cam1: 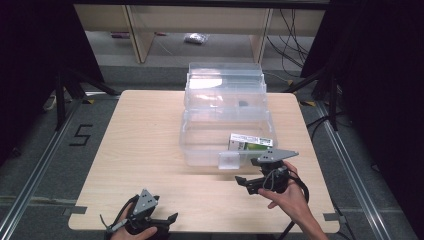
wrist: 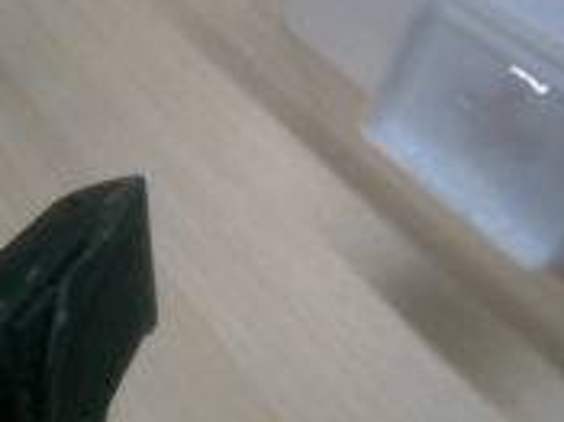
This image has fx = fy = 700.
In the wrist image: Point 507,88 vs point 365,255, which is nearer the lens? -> Point 507,88.
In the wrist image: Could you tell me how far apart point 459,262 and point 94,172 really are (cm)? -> 14 centimetres.
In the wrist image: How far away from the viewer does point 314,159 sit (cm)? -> 27 centimetres.
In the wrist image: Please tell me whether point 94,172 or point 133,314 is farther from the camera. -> Point 94,172.
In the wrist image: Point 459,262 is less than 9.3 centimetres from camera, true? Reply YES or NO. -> NO.
